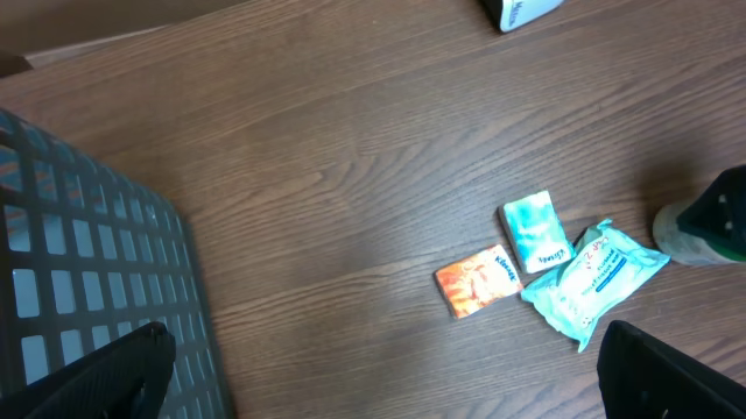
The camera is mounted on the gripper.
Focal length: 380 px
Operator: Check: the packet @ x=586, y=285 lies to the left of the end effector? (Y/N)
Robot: N.
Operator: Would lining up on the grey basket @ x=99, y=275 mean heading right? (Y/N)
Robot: N.
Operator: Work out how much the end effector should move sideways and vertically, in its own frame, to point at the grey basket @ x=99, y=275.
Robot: Left: 18 cm, down: 8 cm.
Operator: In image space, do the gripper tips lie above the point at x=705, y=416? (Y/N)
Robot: Y.
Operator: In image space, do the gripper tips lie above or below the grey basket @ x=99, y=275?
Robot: Below.
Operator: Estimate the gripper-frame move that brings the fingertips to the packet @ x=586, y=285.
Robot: Right: 21 cm, down: 16 cm, forward: 23 cm.
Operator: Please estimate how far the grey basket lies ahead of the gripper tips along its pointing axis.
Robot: Around 14 cm.
